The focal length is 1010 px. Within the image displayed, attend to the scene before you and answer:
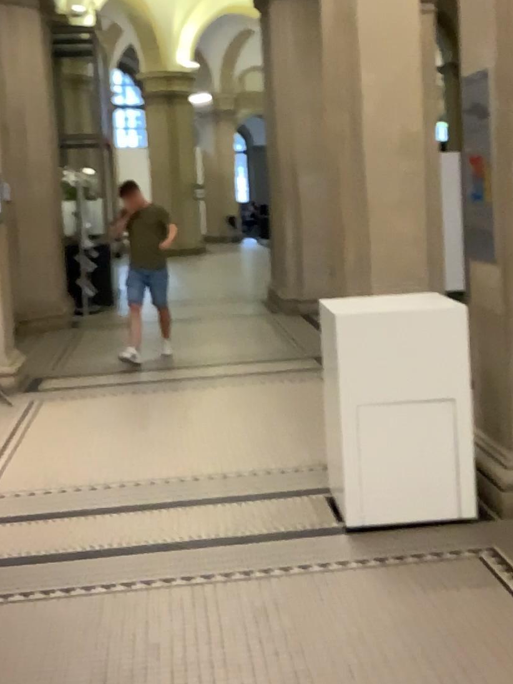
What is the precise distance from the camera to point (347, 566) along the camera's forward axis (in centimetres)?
420

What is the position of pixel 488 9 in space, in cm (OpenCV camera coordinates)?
(111, -159, 470)

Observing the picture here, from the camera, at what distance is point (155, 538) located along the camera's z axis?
4.59m

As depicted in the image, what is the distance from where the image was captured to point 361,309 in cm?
452

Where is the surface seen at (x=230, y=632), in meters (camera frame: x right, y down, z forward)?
(-0.09, 1.02, 3.65)

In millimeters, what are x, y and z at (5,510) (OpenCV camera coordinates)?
(-1162, 778, 4785)

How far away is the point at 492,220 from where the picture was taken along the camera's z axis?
185 inches

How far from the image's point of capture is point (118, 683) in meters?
3.33

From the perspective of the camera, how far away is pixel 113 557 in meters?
4.43

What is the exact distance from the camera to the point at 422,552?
14.1ft

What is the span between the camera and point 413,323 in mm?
4499

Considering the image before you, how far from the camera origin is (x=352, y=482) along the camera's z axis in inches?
181

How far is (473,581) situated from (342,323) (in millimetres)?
1226
